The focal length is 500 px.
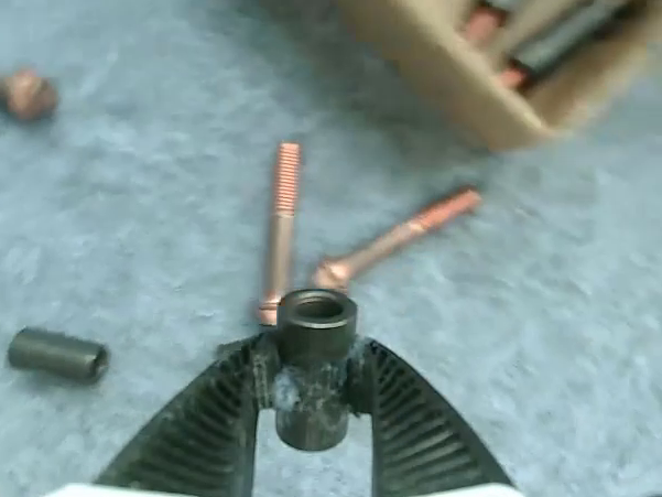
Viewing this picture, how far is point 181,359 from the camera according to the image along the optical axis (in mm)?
220

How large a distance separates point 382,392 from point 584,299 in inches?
5.74

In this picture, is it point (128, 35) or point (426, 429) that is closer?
point (426, 429)

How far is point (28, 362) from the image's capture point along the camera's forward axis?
20.6 cm

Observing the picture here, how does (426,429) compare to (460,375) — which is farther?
(460,375)

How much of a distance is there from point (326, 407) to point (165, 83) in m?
0.159

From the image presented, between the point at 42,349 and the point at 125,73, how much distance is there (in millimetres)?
119

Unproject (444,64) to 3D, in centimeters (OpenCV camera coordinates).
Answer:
(3.8, -6.1, 16.5)

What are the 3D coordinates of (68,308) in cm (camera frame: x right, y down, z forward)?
(-11.4, 2.6, 22.0)

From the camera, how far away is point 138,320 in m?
0.219

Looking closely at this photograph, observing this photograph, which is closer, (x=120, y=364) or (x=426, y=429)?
(x=426, y=429)

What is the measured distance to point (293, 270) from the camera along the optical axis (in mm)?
215

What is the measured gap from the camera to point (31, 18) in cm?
21.0

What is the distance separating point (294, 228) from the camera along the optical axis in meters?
0.214

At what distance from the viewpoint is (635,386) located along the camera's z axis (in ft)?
0.701

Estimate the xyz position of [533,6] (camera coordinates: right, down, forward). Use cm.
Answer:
(8.1, -9.6, 19.7)

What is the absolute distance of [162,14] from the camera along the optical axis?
209mm

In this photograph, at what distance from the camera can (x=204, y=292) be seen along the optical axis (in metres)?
0.218

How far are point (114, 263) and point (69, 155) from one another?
0.161 ft

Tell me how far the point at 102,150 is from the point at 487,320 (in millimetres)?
180

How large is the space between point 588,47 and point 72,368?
24.1cm
